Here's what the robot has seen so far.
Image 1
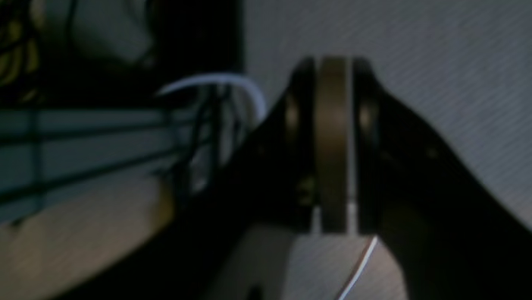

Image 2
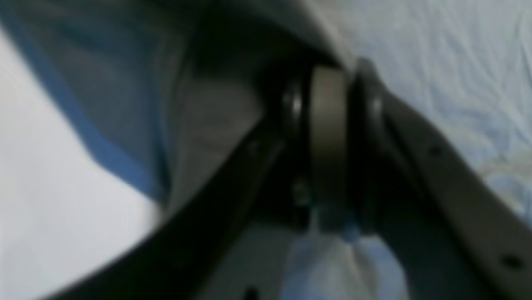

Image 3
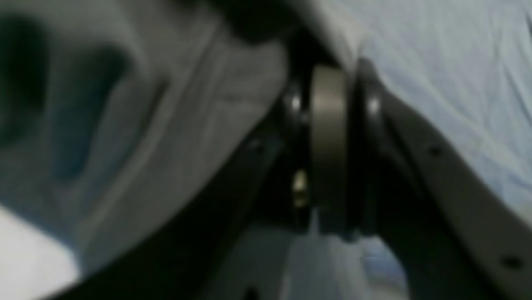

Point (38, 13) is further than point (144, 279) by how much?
6.1 centimetres
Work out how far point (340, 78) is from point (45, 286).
10.1 centimetres
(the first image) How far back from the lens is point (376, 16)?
34.6 centimetres
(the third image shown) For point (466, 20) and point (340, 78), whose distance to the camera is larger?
point (466, 20)
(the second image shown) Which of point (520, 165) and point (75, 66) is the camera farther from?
point (520, 165)
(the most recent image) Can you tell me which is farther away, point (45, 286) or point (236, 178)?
point (45, 286)
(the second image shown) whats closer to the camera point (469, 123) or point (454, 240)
point (454, 240)
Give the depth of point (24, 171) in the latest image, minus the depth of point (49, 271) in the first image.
-27.2 centimetres
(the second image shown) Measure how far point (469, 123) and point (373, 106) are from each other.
19.1 centimetres
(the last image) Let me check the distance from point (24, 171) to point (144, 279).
8.2 centimetres
